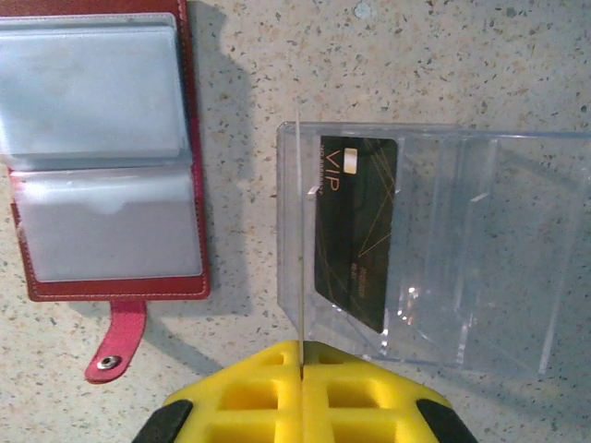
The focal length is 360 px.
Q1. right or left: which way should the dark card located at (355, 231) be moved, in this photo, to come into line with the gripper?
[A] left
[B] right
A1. [A]

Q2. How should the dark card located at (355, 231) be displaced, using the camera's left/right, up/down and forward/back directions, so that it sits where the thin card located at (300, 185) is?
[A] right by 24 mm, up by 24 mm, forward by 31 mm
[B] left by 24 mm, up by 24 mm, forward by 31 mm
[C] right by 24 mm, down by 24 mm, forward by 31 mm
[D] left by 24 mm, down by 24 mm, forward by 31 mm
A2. [B]

